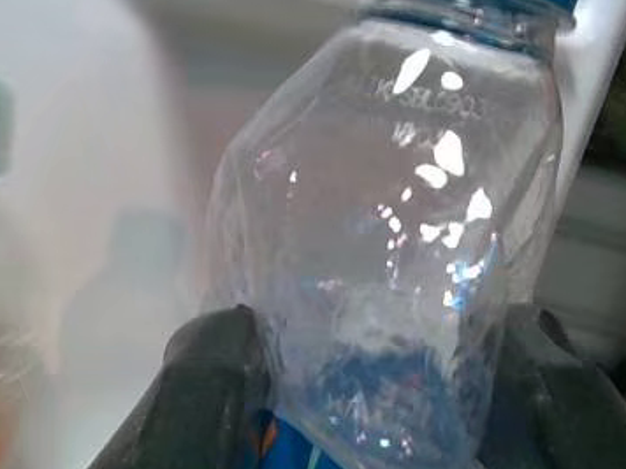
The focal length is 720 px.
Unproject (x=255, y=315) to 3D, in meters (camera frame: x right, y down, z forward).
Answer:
(-0.007, 0.010, 0.088)

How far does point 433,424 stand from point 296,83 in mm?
47

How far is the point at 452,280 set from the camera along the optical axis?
0.082 m

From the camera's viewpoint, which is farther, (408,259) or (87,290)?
(87,290)

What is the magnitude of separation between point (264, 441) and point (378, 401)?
1.5 centimetres

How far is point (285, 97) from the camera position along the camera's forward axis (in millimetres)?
96

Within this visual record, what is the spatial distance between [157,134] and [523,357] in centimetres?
20.1

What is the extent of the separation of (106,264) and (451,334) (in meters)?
0.197

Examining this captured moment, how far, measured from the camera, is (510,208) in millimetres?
83

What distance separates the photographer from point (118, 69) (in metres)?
0.243

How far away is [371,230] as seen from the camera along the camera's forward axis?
83mm

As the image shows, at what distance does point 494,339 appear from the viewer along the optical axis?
0.277 feet

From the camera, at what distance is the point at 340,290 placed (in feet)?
0.275

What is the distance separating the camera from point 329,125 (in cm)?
8.8

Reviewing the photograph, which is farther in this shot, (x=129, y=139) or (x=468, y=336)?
(x=129, y=139)

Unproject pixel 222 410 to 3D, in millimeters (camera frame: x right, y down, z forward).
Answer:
(-9, 19, 74)

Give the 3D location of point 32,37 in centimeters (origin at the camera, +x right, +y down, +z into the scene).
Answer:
(-8.7, -6.1, 22.3)

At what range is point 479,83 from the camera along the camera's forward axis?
0.084 meters

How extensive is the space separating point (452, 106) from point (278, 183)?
0.023 metres

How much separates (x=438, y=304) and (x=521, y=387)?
1.3cm

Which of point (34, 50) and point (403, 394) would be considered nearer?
point (403, 394)
